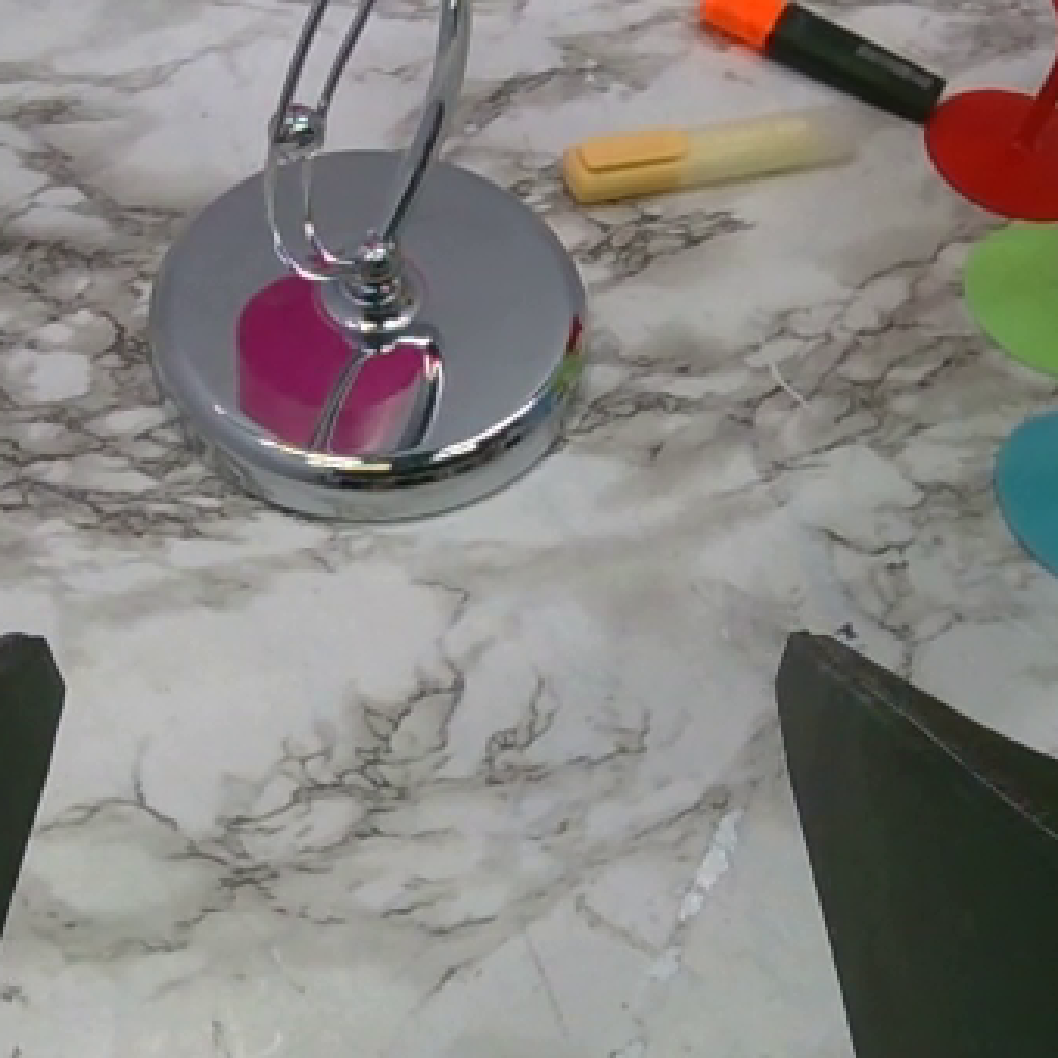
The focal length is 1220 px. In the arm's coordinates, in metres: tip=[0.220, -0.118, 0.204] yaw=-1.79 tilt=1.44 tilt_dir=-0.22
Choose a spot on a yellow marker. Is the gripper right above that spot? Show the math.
Yellow marker: pixel (620, 166)
Where the gripper would land: (387, 988)
Gap right in the picture ≈ 0.075 m
Gap up in the picture ≈ 0.286 m
Picture right, in the arm's axes = (cos(yaw), sin(yaw)) = (cos(-1.79), sin(-1.79)) = (-0.217, -0.976)
Picture up, in the arm's axes = (-sin(yaw), cos(yaw)) = (0.976, -0.217)
Move = gap right × picture right + gap up × picture up = 0.075 × (-0.217, -0.976) + 0.286 × (0.976, -0.217) = (0.263, -0.135) m
Goal = tip + move = (0.220, -0.118) + (0.263, -0.135) = (0.483, -0.253) m
Distance to move = √(0.263² + (-0.135)²) = 0.296 m
Lined up (within 0.02 m)? 0.296 ≥ 0.02, so no
